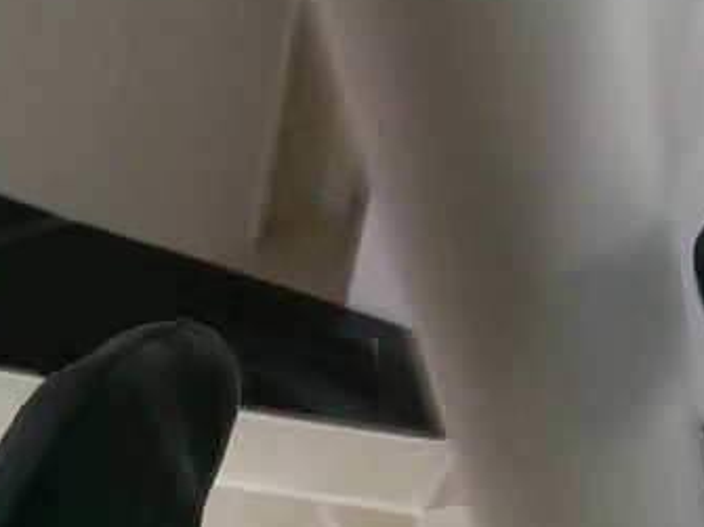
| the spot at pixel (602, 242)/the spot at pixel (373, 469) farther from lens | the spot at pixel (373, 469) |
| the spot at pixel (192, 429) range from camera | 9.4 centimeters |
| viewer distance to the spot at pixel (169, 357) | 9.1 centimeters |
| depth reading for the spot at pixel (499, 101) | 8.8 centimeters |
